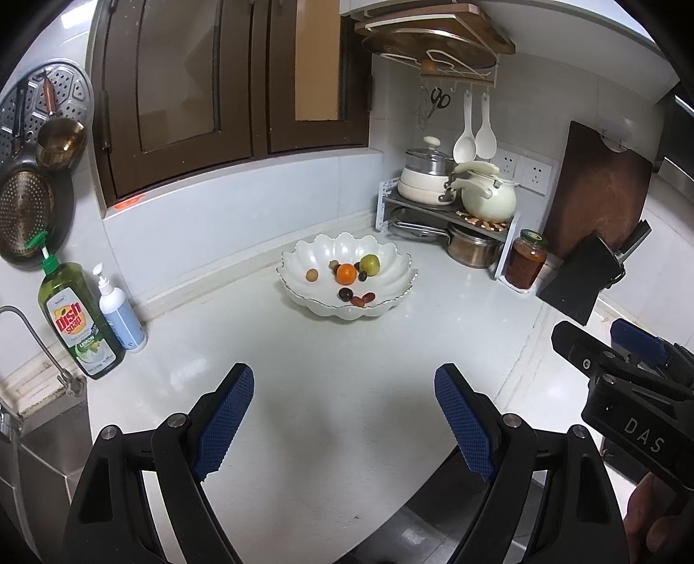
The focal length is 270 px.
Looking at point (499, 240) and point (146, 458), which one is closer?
point (146, 458)

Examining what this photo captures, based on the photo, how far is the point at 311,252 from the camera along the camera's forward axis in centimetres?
61.5

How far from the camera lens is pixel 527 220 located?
2.076 feet

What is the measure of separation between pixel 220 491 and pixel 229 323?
0.320 meters

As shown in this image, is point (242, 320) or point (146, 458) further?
point (242, 320)

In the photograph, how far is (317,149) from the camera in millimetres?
665

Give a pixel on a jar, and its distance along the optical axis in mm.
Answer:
[526,260], 553 mm

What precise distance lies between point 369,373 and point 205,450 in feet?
1.193

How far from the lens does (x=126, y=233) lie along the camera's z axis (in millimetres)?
378

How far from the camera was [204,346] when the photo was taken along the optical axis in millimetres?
436

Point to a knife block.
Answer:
(586,278)

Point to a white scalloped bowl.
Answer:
(391, 300)

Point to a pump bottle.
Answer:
(119, 315)

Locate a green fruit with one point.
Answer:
(370, 263)

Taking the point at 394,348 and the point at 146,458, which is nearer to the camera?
the point at 146,458

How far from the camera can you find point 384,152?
0.749 meters

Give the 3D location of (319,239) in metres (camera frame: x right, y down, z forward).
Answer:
(-0.060, -0.133, 0.635)

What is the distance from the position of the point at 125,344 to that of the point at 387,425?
1.612 ft

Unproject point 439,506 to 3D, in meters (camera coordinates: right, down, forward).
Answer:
(0.119, 0.264, 0.237)

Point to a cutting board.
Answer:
(601, 191)

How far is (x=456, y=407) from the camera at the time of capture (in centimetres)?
9.0

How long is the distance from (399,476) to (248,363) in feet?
0.958

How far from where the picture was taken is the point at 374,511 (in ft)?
0.781
